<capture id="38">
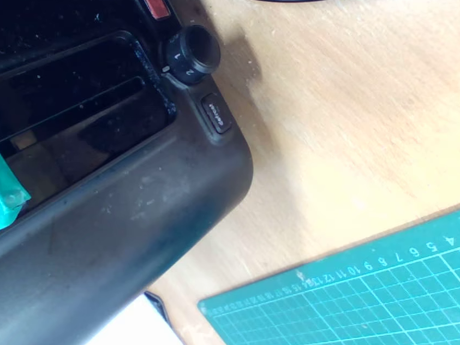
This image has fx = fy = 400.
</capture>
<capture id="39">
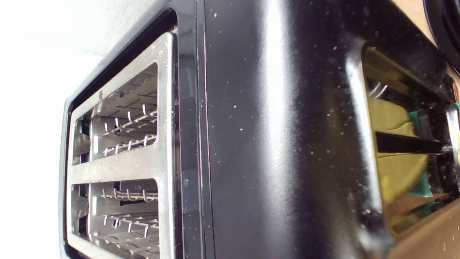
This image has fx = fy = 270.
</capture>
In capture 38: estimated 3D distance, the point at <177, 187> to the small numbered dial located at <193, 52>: 0.08 m
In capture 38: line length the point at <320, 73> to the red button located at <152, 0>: 0.12 m
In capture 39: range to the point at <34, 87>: 0.48 m
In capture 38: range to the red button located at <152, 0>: 0.25 m
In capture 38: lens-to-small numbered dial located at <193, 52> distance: 0.25 m
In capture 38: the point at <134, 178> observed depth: 0.21 m
